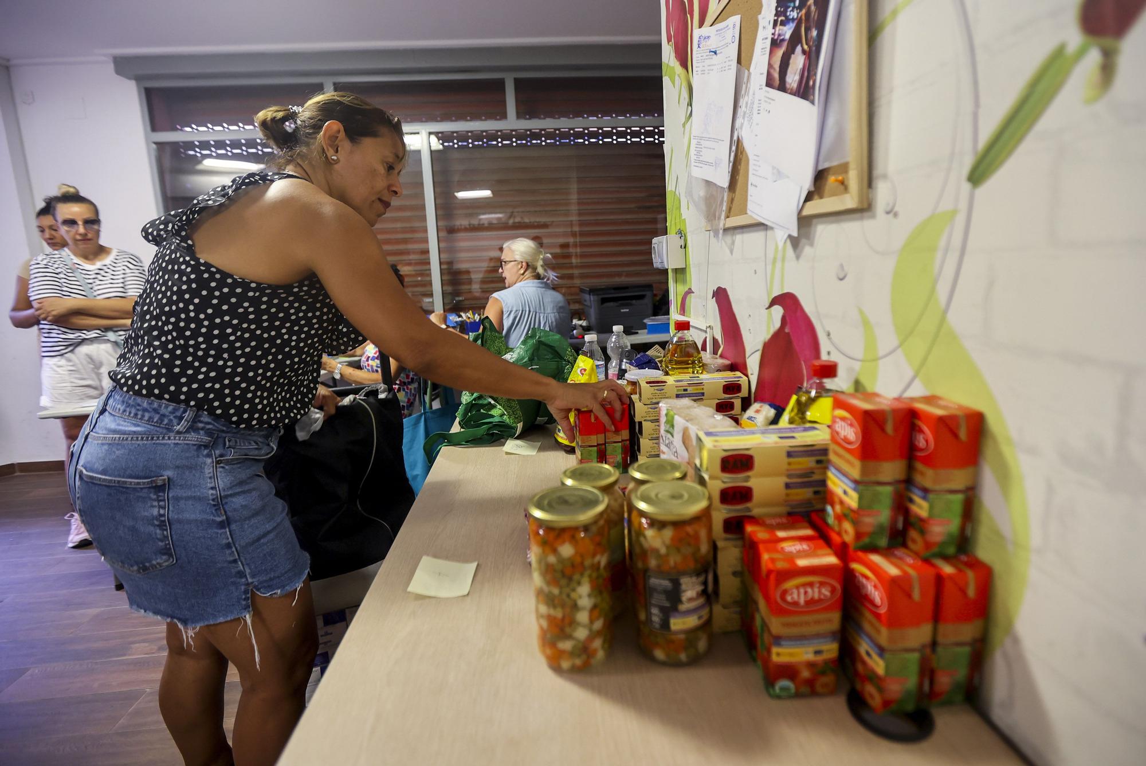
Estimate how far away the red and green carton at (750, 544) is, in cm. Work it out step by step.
Edges: (808, 521), (744, 639)
True size ≈ 17.2 cm
Size in the image = √((808 − 744)² + (639 − 521)²) = 134 px
Focal length ≈ 600 px
Distance from the camera = focal length × true size / size in the image = 600 × 17.2 / 134 = 77.0 cm
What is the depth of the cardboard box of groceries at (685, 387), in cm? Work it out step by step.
Edges: (637, 391), (748, 384)
True size ≈ 25.2 cm
Size in the image = √((748 − 637)² + (391 − 384)²) = 111 px
Distance from the camera = focal length × true size / size in the image = 600 × 25.2 / 111 = 136.2 cm
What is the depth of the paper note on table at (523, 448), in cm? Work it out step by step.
Edges: (503, 446), (538, 449)
True size ≈ 9.5 cm
Size in the image = √((538 − 503)² + (449 − 446)²) = 35 px
Distance from the camera = focal length × true size / size in the image = 600 × 9.5 / 35 = 162.9 cm
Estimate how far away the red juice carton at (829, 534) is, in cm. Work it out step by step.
Edges: (811, 512), (847, 561)
True size ≈ 7.6 cm
Size in the image = √((847 − 811)² + (561 − 512)²) = 61 px
Distance from the camera = focal length × true size / size in the image = 600 × 7.6 / 61 = 74.8 cm
